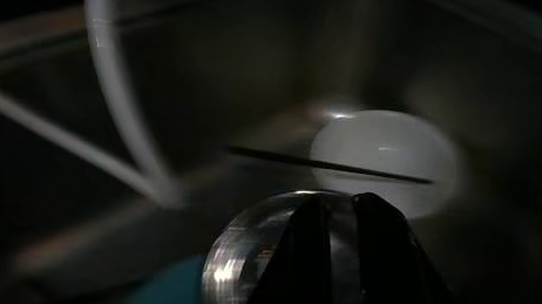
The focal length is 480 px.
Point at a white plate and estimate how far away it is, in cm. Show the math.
Position in the image: (385, 148)
Edge pixels: (317, 133), (463, 186)
Size in the image = sqrt((463 - 317)**2 + (186 - 133)**2) = 155 px
Real size ~ 16.7 cm
Distance = focal length * real size / size in the image = 480 * 16.7 / 155 = 51.7 cm
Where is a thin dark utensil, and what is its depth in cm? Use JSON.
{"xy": [323, 164], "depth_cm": 50.0}
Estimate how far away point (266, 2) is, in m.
0.463
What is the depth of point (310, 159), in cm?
51.5
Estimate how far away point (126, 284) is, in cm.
40.7
